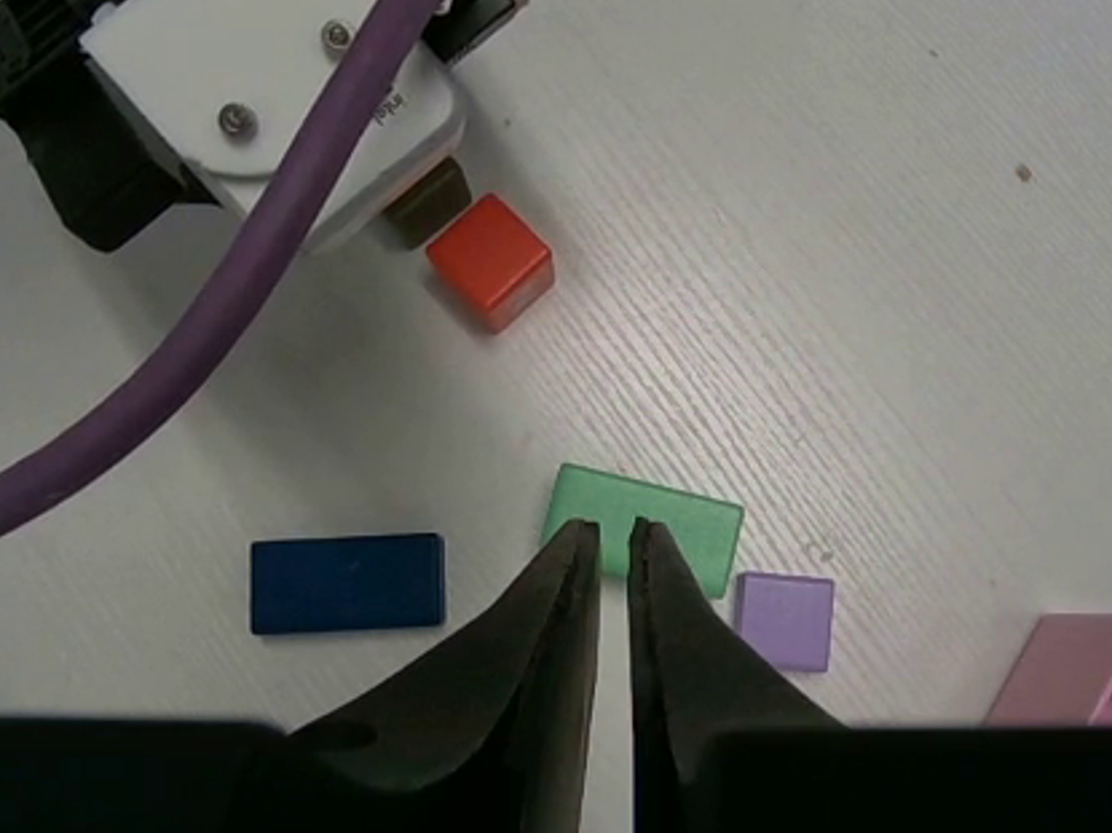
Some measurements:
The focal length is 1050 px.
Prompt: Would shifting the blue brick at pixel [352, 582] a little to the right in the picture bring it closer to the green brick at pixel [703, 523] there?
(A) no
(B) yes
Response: B

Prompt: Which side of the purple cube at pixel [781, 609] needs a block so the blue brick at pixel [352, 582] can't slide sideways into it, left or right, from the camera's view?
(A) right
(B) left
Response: B

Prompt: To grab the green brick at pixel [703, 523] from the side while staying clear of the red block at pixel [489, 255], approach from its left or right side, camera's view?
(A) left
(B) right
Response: B

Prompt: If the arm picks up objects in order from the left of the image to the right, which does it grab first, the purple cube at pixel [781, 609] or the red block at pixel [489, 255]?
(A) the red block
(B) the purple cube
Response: A

